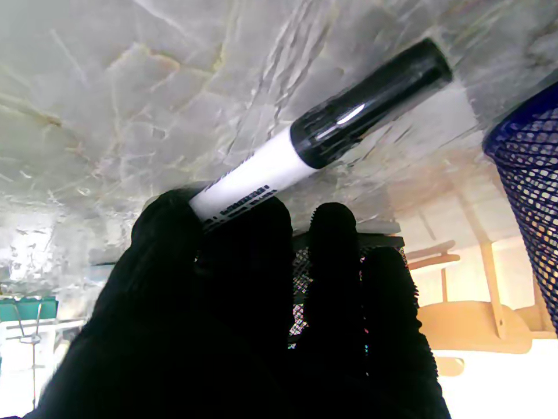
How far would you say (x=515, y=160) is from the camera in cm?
10.5

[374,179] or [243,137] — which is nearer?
[243,137]

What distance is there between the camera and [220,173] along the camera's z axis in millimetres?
98

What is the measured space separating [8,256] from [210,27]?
185 mm

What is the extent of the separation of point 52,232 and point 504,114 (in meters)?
0.177

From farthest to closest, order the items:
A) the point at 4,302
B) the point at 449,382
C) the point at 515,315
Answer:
1. the point at 449,382
2. the point at 515,315
3. the point at 4,302

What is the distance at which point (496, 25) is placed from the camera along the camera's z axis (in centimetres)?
6.4

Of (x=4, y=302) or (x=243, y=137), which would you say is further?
(x=4, y=302)

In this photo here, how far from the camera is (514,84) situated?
3.31 inches

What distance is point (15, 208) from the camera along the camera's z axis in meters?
0.108

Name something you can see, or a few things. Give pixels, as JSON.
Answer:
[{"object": "black cap", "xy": [304, 152]}]

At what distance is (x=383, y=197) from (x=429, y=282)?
0.350 m

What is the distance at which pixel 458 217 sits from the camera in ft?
0.752

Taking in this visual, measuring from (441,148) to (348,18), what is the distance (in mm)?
74

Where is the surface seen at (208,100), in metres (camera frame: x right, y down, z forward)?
(-0.016, -0.024, 0.071)

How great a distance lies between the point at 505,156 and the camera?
0.359 ft

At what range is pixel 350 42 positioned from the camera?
0.202 ft

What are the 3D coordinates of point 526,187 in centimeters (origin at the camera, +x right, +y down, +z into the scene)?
(7.7, -0.7, 10.4)
